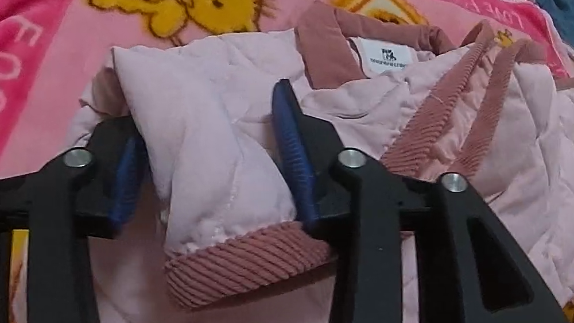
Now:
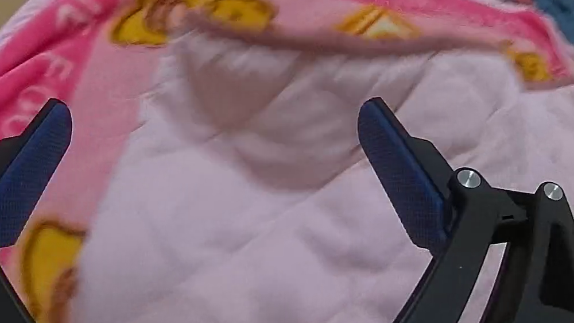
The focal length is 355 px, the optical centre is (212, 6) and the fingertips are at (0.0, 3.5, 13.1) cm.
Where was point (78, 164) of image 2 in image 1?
[42, 137]
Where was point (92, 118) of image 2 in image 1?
[61, 88]
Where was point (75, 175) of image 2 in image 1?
[38, 149]
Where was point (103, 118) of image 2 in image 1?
[72, 89]
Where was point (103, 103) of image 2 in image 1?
[73, 72]
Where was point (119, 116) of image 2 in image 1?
[90, 87]
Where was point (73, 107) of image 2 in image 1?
[41, 76]
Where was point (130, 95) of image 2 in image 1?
[103, 64]
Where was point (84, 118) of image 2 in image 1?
[52, 88]
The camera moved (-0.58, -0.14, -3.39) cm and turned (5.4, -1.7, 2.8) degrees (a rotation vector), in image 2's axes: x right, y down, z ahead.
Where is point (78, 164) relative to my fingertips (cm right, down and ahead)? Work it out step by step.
In image 1: (42, 137)
Lens distortion: too large to triangulate
Estimated depth ≈ 28.3 cm
Right of the camera ≈ -12.2 cm
Down from the camera ≈ 14.4 cm
Offset = (right, down, depth) - fingertips = (-12.2, 14.4, 28.3) - (0.0, 3.5, 13.1) = (-12.2, 10.9, 15.2) cm
Between the fingers? no
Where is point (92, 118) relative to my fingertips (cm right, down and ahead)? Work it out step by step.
In image 1: (61, 88)
Lens distortion: too large to triangulate
Estimated depth ≈ 32.8 cm
Right of the camera ≈ -12.1 cm
Down from the camera ≈ 11.2 cm
Offset = (right, down, depth) - fingertips = (-12.1, 11.2, 32.8) - (0.0, 3.5, 13.1) = (-12.1, 7.7, 19.7) cm
Between the fingers? no
